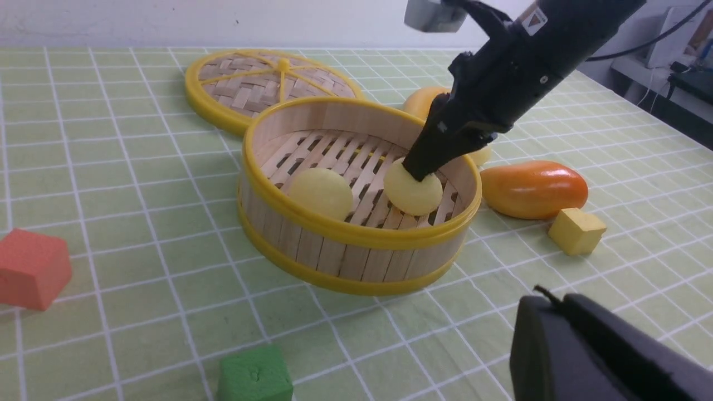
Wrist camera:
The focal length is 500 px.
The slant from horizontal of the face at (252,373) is 1°.
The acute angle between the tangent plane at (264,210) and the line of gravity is 3°.
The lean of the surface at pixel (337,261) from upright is 2°.
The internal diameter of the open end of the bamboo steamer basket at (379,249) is 21 cm.
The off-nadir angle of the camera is 55°.
